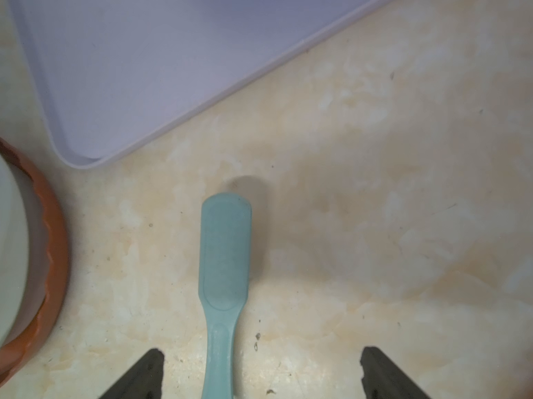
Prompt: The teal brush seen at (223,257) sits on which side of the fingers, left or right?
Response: left

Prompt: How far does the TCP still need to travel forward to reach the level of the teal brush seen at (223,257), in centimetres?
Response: 5.9

